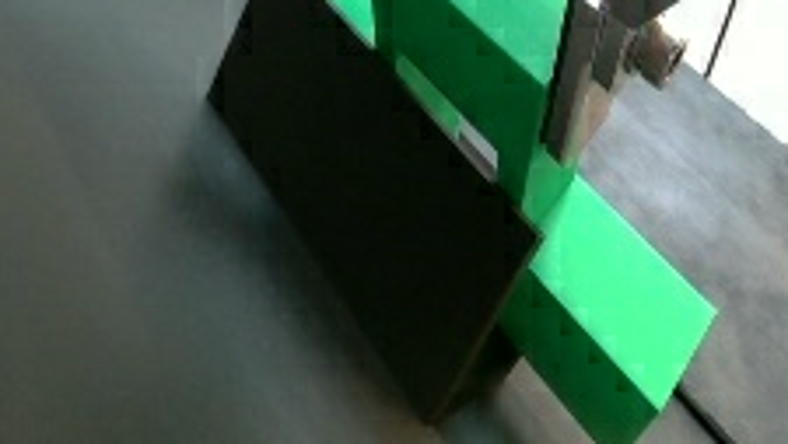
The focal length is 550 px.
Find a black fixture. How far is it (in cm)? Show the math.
Pixel: (369, 201)
Endpoints: (296, 226), (440, 132)
Apparent span = √((440 − 296)² + (226 − 132)²) = 172 px
Actual span ≈ 5.3 cm
Depth = focal length × actual span / apparent span = 550 × 5.3 / 172 = 16.9 cm
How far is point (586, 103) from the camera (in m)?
0.12
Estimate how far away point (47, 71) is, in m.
0.14
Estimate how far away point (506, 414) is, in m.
0.18
